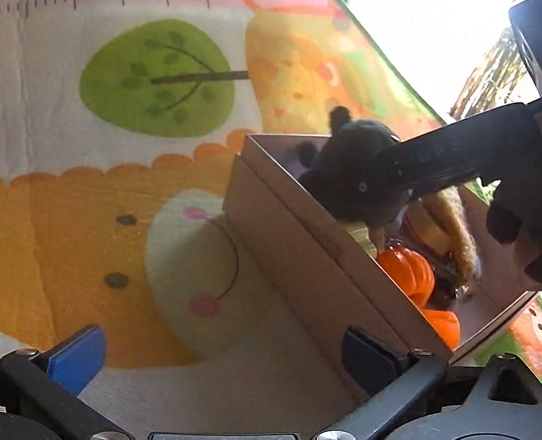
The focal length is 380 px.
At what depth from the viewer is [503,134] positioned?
155mm

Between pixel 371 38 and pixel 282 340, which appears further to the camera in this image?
pixel 371 38

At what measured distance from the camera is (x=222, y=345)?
0.199 m

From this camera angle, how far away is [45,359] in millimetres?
88

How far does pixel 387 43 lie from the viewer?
237.0cm

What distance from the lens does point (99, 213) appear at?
10.09 inches

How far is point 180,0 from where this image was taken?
1.206ft

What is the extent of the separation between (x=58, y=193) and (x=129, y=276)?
10.4 centimetres

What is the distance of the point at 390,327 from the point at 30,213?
0.240m

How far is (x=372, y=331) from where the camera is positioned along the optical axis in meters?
0.182

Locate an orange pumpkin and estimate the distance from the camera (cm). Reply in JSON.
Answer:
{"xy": [409, 270], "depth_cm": 23.9}

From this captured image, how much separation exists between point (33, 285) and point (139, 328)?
0.220ft

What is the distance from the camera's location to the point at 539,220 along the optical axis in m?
0.171

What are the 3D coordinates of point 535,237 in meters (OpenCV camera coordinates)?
(0.146, 0.007, 0.175)

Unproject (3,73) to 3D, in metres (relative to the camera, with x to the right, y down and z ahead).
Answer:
(-0.248, -0.145, 0.282)

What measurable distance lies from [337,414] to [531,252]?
0.448 feet

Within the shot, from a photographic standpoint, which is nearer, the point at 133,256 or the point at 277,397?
the point at 277,397

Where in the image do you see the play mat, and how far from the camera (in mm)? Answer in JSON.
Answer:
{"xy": [16, 154], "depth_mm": 285}
